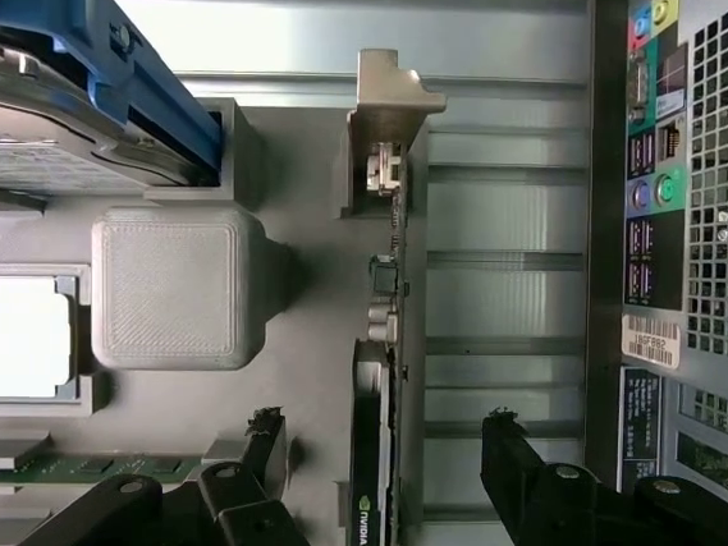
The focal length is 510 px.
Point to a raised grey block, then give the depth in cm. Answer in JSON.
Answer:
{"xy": [179, 287], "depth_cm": 8.5}

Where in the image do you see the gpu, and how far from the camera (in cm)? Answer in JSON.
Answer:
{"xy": [381, 389], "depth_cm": 15.3}

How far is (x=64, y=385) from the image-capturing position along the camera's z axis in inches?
8.21

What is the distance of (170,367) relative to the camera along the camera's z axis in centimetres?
8.7

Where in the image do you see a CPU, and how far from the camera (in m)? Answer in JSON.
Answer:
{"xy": [18, 336], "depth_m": 0.205}

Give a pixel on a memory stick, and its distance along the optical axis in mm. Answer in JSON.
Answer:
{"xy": [64, 471], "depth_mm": 204}

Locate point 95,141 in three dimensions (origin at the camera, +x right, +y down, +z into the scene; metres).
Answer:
(-0.066, -0.032, 0.122)

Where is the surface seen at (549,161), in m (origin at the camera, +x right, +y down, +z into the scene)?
(0.086, -0.051, 0.234)

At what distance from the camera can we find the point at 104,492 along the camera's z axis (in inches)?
3.58

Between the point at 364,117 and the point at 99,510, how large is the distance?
0.310ft

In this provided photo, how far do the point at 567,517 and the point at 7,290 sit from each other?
0.727ft

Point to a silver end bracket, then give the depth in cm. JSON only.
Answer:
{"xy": [389, 124], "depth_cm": 12.2}

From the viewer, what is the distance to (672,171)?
189mm

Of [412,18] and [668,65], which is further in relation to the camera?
[412,18]

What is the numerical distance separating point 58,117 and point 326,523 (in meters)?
0.199

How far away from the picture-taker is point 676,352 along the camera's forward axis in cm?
18.5

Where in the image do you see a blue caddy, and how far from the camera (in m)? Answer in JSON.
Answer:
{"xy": [102, 55], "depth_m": 0.091}

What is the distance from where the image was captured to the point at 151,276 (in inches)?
3.33

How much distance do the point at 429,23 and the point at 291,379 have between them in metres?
0.174

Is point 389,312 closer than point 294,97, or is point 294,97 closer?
point 389,312

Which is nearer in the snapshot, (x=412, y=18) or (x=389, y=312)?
(x=389, y=312)

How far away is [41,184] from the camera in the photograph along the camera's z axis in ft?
0.602

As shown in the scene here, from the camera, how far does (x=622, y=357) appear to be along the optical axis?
219 mm
